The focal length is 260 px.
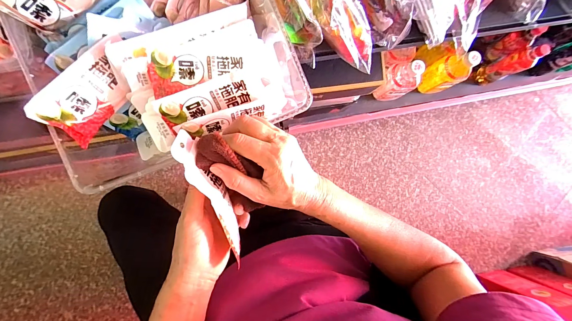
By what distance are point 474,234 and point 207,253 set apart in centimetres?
113.5

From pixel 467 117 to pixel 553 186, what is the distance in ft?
1.347

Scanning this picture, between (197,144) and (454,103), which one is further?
(454,103)

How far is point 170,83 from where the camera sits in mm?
337

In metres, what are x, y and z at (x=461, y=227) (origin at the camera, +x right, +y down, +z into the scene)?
(0.687, 0.264, 1.027)

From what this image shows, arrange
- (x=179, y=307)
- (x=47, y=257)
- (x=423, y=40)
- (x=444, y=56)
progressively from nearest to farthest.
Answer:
(x=179, y=307), (x=423, y=40), (x=444, y=56), (x=47, y=257)

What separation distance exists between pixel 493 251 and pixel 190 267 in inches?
48.29

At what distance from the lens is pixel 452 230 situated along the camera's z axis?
1028 mm

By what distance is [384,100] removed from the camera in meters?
0.879

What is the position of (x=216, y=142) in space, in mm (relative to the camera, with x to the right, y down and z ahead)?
(-68, -18, 254)

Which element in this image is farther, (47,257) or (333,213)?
(47,257)

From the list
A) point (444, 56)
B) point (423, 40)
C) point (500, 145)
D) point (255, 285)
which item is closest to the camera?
point (255, 285)

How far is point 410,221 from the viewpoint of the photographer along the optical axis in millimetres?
1026

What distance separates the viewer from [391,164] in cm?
102.7

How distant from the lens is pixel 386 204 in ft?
3.352

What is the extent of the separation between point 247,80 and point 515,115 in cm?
124.6

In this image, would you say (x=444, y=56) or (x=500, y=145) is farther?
(x=500, y=145)

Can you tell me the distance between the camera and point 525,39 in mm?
801

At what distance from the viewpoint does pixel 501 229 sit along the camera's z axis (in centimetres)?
102.5

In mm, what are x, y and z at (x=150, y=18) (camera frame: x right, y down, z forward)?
(-184, -193, 356)

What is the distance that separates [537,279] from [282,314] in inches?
50.13

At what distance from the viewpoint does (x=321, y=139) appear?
1016 mm

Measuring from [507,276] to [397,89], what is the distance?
829mm
